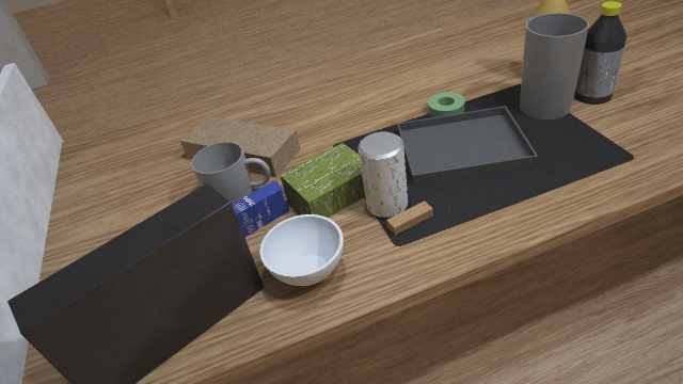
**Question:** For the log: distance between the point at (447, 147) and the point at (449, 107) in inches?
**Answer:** about 4 inches

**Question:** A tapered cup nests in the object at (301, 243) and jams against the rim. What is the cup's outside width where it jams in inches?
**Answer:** about 4 inches

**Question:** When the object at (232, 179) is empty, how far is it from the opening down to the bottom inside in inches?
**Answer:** about 3 inches

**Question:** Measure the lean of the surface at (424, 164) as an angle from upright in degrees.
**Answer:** about 90°

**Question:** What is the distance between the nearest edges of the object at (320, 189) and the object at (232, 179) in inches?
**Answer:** about 1 inch

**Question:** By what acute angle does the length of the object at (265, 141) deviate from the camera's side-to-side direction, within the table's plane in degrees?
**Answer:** about 26°

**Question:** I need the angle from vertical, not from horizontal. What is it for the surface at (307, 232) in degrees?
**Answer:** about 27°

